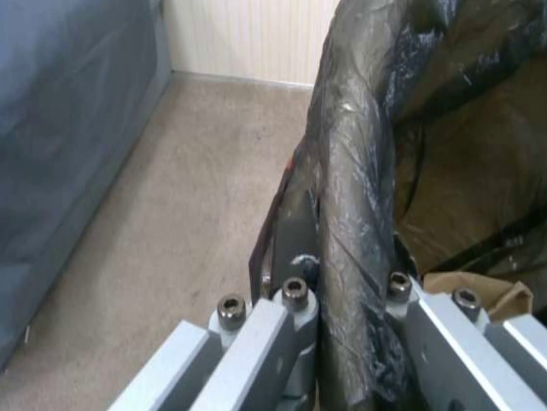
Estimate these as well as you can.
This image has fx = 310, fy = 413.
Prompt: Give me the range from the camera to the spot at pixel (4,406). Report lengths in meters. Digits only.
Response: 0.48

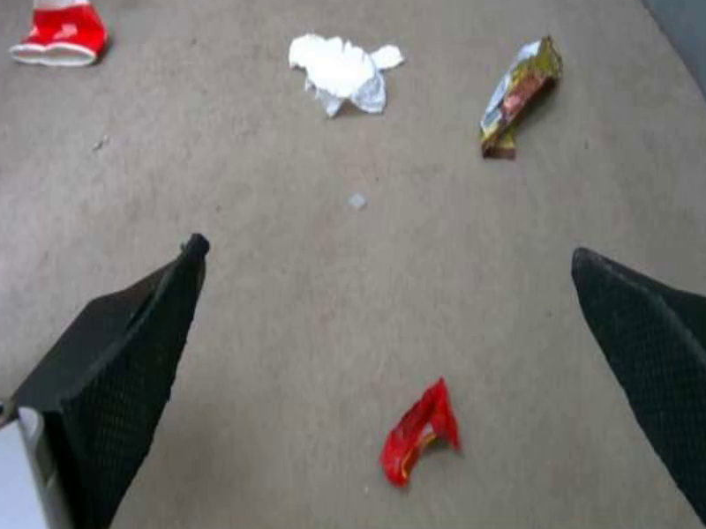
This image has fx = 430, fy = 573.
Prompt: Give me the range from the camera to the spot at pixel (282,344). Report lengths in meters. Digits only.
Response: 0.40

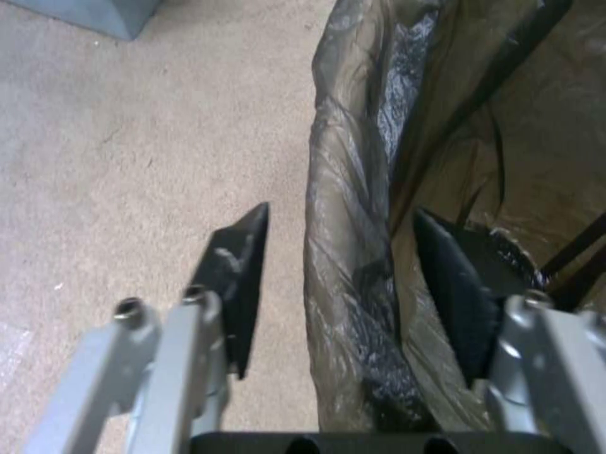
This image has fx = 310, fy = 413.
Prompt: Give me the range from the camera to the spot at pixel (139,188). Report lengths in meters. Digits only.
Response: 0.39

